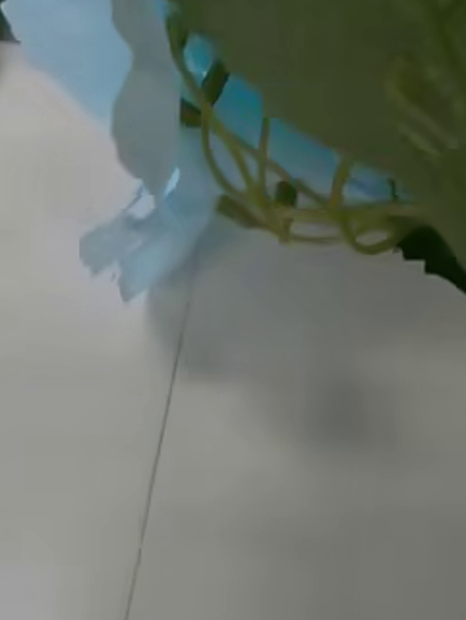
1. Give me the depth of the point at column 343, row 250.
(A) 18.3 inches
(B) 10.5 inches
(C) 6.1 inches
(C) 6.1 inches
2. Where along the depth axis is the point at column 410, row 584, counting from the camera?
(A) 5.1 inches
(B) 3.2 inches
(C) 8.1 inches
(A) 5.1 inches
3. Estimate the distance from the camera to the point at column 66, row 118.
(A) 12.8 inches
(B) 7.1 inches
(B) 7.1 inches
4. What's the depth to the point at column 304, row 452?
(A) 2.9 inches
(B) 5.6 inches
(B) 5.6 inches
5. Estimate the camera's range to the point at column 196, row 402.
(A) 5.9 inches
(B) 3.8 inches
(A) 5.9 inches
